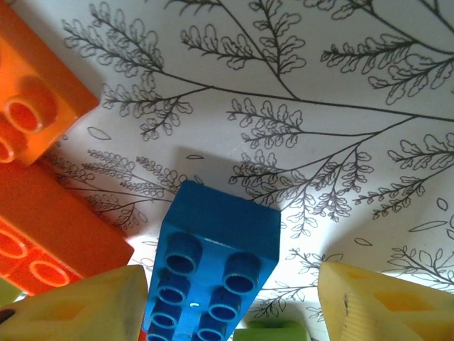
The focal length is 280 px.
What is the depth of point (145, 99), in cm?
7.2
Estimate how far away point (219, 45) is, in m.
0.06
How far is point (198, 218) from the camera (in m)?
0.07
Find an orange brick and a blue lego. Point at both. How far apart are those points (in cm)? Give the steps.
Orange brick: pixel (43, 97), depth: about 6.5 cm
Blue lego: pixel (216, 258), depth: about 7.2 cm
Offset across the image: about 5.8 cm
Depth offset = 7.2 - 6.5 = 0.7 cm
Straight-line distance = sqrt(offset across the image^2 + depth offset^2) = sqrt(5.8^2 + 0.7^2) = 5.8 cm
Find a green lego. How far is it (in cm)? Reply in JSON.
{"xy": [289, 330], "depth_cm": 11.3}
